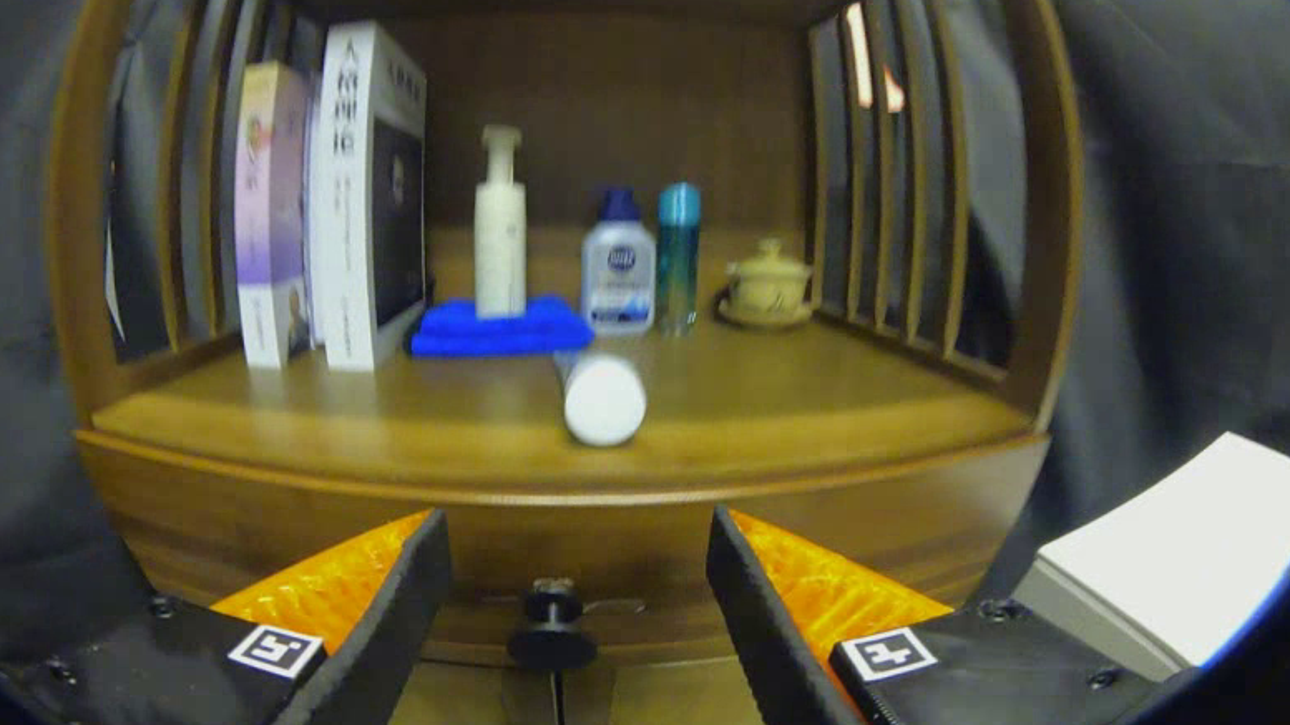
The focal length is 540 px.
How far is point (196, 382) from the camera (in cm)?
27.4
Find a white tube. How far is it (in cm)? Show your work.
Location: (606, 397)
Endpoints: (563, 403), (643, 388)
Size in pixels = sqrt((643 - 563)**2 + (403 - 388)**2) = 81 px
True size ~ 3.4 cm
Distance = focal length * true size / size in pixels = 540 * 3.4 / 81 = 22.7 cm
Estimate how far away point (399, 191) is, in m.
0.392
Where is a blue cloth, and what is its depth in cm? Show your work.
Location: (548, 330)
Endpoints: (416, 331), (585, 322)
Size in pixels = sqrt((585 - 416)**2 + (331 - 322)**2) = 169 px
True size ~ 12.5 cm
Distance = focal length * true size / size in pixels = 540 * 12.5 / 169 = 39.9 cm
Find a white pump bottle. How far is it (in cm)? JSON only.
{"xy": [495, 239], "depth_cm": 42.9}
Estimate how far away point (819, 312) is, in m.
0.491
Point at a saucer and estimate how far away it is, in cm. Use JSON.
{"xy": [791, 319], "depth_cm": 46.3}
